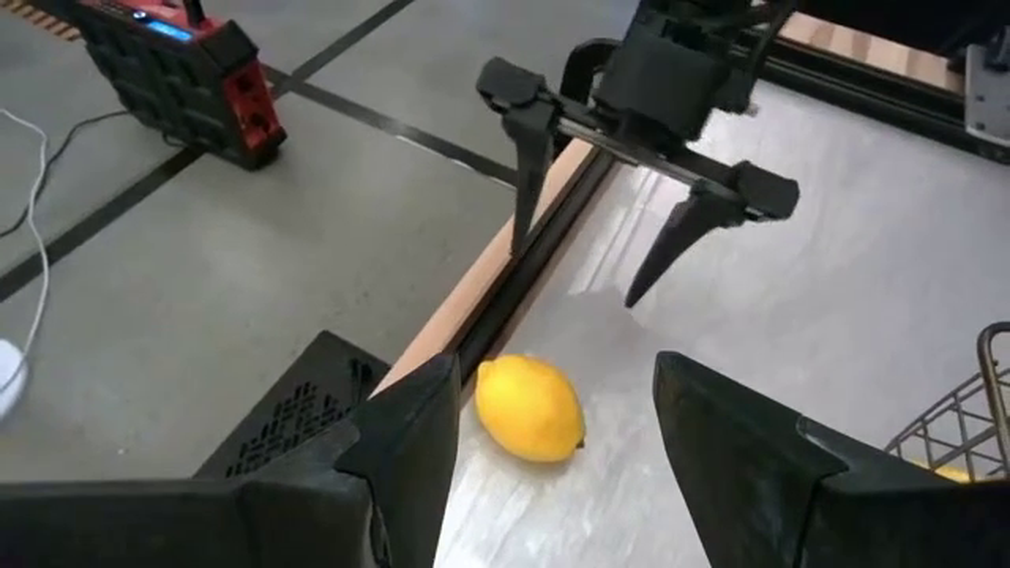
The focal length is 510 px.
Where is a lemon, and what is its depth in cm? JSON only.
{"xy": [524, 395], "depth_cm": 27.3}
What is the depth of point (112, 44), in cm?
139.1
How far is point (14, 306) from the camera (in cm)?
124.6
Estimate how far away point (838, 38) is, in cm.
61.8
